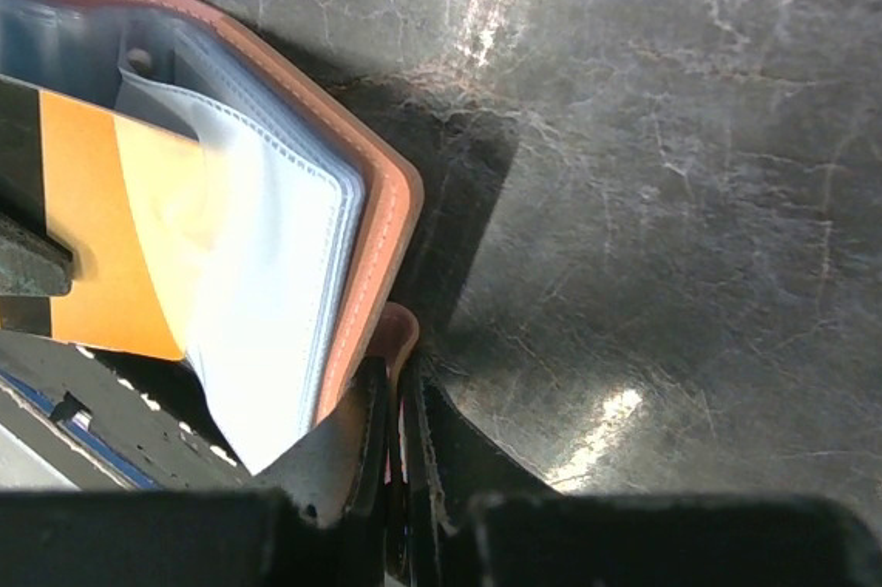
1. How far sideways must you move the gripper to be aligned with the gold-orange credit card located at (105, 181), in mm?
Looks like 62 mm to the left.
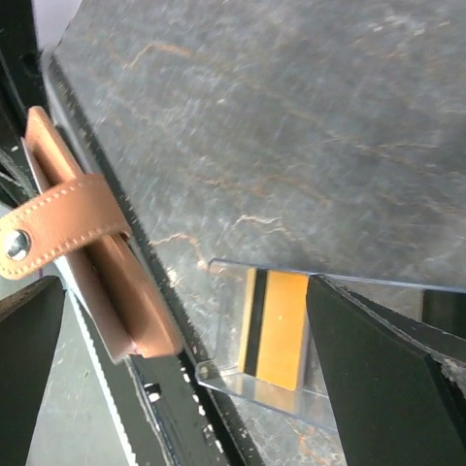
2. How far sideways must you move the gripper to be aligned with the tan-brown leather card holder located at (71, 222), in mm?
Looks like 35 mm to the left.
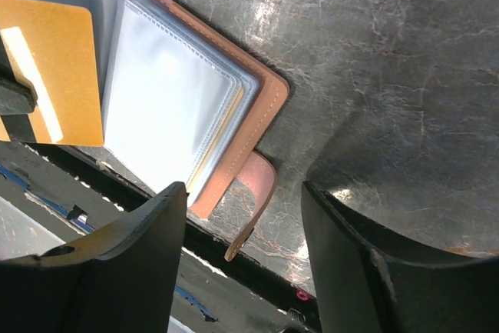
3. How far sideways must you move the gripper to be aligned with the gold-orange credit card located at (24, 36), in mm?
Looks like 90 mm to the left.
